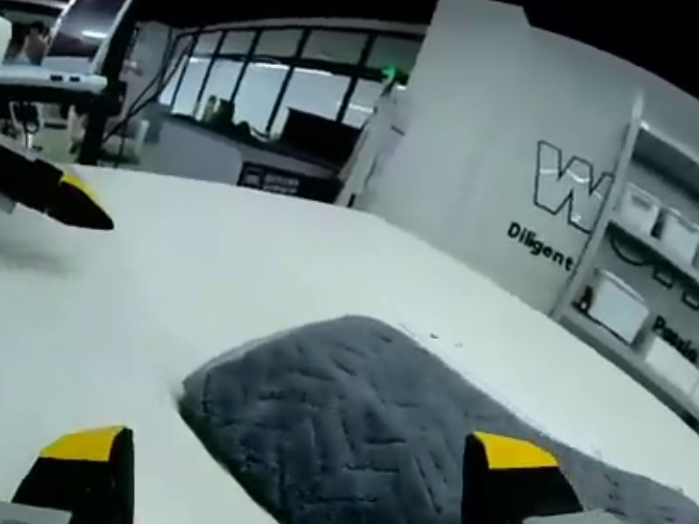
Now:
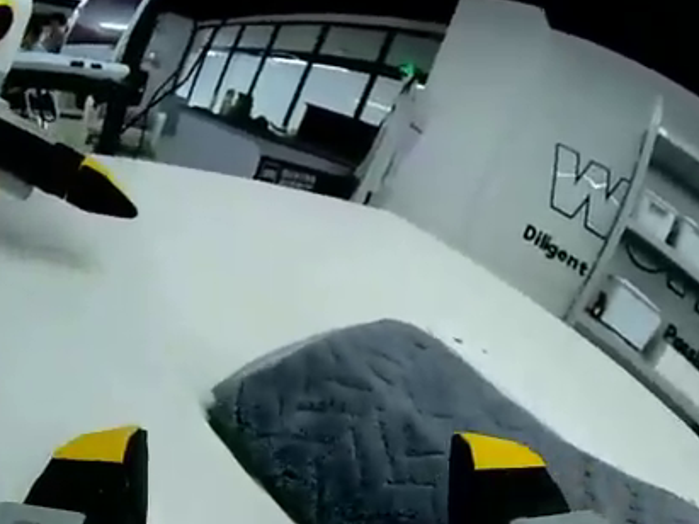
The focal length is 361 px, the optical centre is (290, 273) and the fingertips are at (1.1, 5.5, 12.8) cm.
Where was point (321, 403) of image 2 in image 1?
[281, 392]
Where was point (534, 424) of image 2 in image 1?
[506, 414]
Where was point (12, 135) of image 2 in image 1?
out of view
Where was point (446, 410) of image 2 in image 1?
[412, 400]
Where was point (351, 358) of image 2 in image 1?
[314, 350]
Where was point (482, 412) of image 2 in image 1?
[450, 402]
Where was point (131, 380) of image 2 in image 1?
[109, 377]
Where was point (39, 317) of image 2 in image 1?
[25, 321]
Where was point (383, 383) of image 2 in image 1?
[345, 374]
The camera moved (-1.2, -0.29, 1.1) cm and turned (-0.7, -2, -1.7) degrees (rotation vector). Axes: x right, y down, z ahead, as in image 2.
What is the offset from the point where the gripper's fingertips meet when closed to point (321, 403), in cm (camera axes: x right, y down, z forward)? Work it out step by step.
In image 1: (281, 392)
Lens distortion: small
Corrected for the turn = (281, 392) rotated by (0.7, 2, 1.7) degrees = (290, 387)
Shift in x = 290 - 321 = -31 px
Pixels from centre = 290 - 290 = 0 px
Depth = (focal length * move right - pixels from centre * move ahead) / shift = (361 * (-1.2) - 0 * 1.1) / (-31) = (-433.2 - 0) / (-31) = -433.2 / (-31) = 14.0 cm
Right of the camera ≈ 1.2 cm
Down from the camera ≈ 5.3 cm
From the fingertips = (right, down, depth) - fingertips = (1.2, 5.3, 14.0) - (1.1, 5.5, 12.8) = (0.1, -0.2, 1.2) cm
If I closed now, would that point be between the fingertips? maybe
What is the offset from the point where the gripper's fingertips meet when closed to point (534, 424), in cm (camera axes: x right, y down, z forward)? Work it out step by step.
In image 1: (506, 414)
Lens distortion: too large to triangulate
Depth by eye ≈ 18.0 cm
Right of the camera ≈ 15.9 cm
Down from the camera ≈ 9.8 cm
From the fingertips = (right, down, depth) - fingertips = (15.9, 9.8, 18.0) - (1.1, 5.5, 12.8) = (14.8, 4.3, 5.2) cm
If I closed now, would that point be between the fingertips? no
